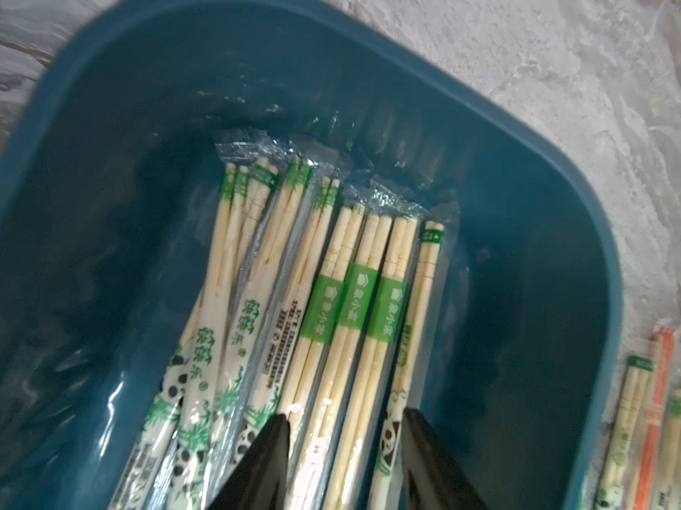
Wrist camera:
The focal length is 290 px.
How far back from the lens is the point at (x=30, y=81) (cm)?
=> Depth: 11.4cm.
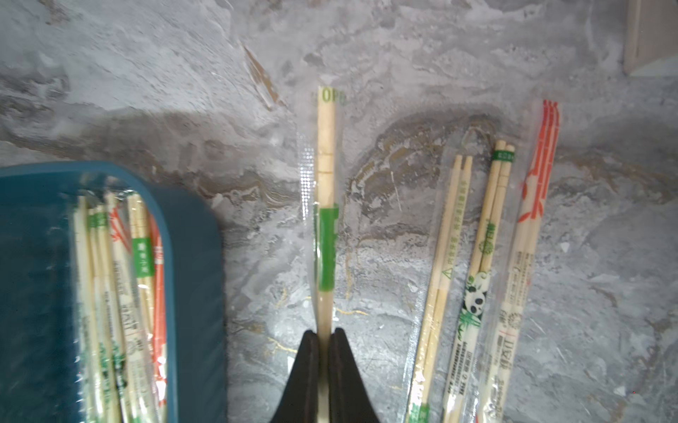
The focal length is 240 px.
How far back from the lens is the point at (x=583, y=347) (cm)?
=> Depth: 14.9cm.
